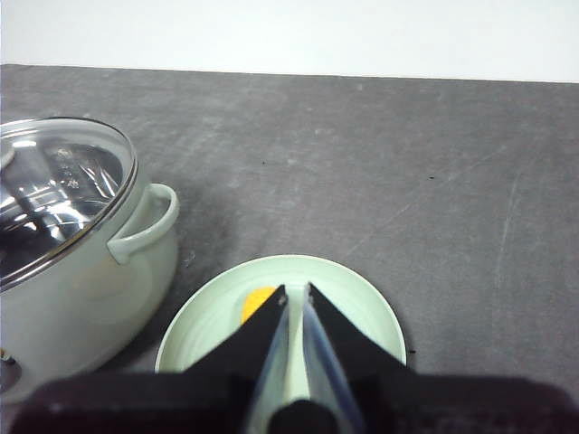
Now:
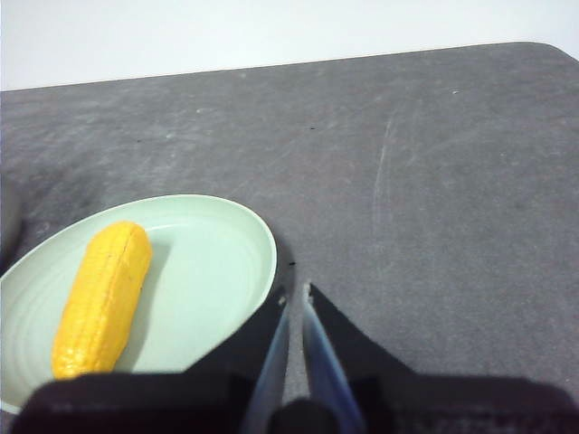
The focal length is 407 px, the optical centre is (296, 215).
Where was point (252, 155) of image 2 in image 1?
[372, 204]
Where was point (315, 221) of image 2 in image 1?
[434, 303]
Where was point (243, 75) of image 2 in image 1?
[360, 87]
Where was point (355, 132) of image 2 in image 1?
[476, 192]
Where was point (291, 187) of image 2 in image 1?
[411, 255]
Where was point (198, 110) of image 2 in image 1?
[316, 131]
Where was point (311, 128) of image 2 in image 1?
[431, 178]
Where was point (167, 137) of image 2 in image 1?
[289, 163]
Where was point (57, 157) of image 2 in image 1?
[192, 170]
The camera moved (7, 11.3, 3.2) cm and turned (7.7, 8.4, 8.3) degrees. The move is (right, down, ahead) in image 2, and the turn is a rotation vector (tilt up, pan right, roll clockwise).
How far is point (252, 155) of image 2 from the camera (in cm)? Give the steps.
Match in image 1: (372, 204)
Lens distortion: small
With the camera's turn undone = (372, 204) rotated by (-7.7, -8.4, -8.3) degrees = (313, 252)
Shift in y = 252 − 155 = 97 px
Pixels from centre = 252 − 215 = 37 px
Depth = (focal length × move down − pixels from centre × move ahead) / shift = (407 × 11.3 − 37 × 3.2) / 97 = (4599.1 − 118.4) / 97 = 4480.7 / 97 = 46.2 cm
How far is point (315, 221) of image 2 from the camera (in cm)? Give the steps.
Match in image 1: (434, 303)
Lens distortion: small
With the camera's turn undone = (434, 303) rotated by (-7.7, -8.4, -8.3) degrees = (389, 341)
Shift in y = 341 − 221 = 120 px
Pixels from centre = 341 − 215 = 126 px
Depth = (focal length × move down − pixels from centre × move ahead) / shift = (407 × 11.3 − 126 × 3.2) / 120 = (4599.1 − 403.2) / 120 = 4195.9 / 120 = 35.0 cm
